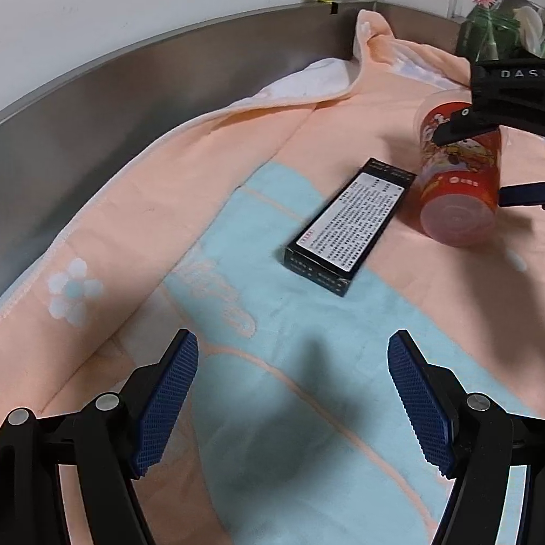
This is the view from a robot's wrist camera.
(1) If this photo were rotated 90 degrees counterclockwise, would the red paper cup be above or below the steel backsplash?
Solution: above
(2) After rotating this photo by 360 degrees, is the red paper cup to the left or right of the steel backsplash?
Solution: right
